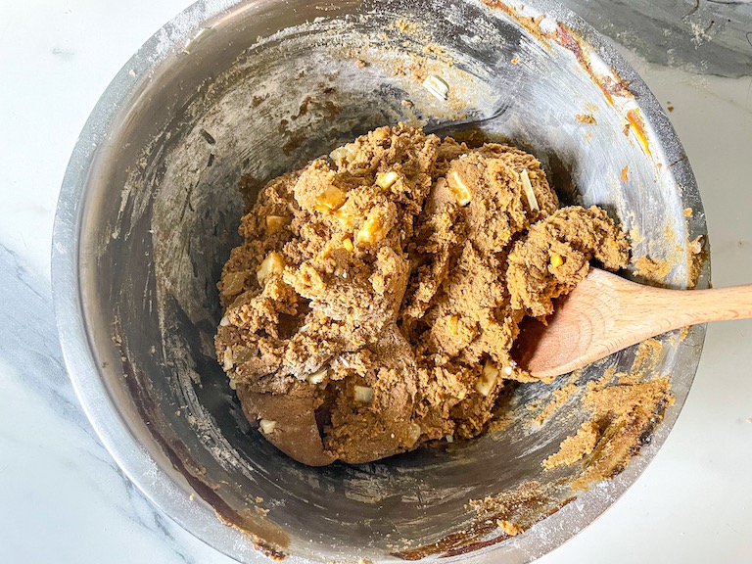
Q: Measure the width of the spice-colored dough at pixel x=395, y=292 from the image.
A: 15.0cm or so.
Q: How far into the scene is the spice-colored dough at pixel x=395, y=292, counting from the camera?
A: It's 31.7cm away.
